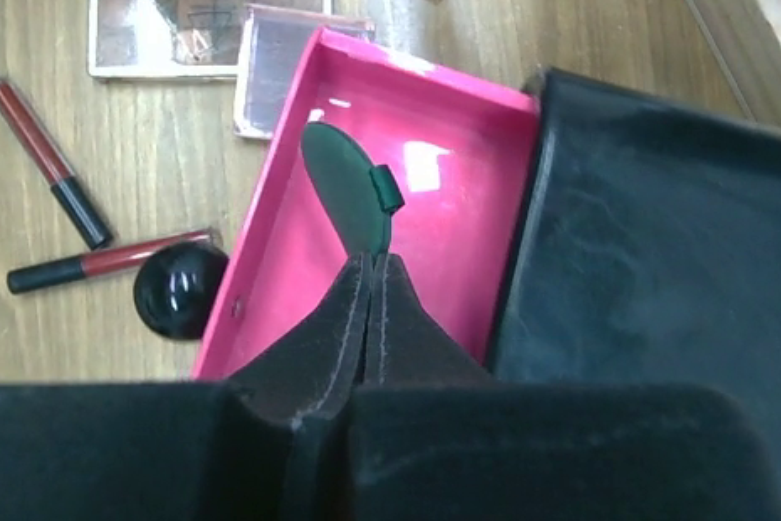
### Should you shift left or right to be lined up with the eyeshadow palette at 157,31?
left

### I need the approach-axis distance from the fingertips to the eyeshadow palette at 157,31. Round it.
21 cm

